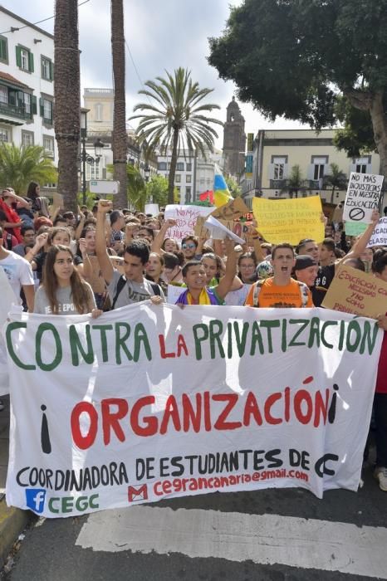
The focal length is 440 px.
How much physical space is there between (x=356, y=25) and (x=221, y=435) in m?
12.7

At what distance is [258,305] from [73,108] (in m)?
6.62

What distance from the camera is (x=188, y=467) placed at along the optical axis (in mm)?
3037

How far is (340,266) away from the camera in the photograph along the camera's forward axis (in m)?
3.38

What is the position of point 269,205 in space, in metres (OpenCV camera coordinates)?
(0.98, -1.10, 5.73)

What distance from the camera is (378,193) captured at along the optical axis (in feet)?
19.5

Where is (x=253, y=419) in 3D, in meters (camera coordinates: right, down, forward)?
(0.43, 0.92, 3.15)

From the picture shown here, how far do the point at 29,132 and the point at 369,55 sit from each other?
2965 cm

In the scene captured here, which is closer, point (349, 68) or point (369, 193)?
point (369, 193)

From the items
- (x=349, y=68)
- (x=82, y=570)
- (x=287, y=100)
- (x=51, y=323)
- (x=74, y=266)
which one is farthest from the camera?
(x=287, y=100)

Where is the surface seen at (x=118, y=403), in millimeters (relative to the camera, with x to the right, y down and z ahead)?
(-505, 762, 2975)

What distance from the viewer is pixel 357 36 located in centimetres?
1205

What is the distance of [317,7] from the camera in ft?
41.7

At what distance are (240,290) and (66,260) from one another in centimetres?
189

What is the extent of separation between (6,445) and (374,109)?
1464cm

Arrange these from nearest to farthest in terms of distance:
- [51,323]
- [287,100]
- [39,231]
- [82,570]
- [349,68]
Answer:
[82,570] < [51,323] < [39,231] < [349,68] < [287,100]

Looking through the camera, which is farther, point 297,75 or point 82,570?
point 297,75

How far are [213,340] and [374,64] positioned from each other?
41.5 feet

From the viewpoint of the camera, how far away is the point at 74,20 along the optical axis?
821 centimetres

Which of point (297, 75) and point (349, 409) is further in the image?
point (297, 75)

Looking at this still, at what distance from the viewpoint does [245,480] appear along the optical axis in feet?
10.2

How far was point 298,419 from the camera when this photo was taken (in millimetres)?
3162

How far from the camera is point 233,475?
3.11 meters
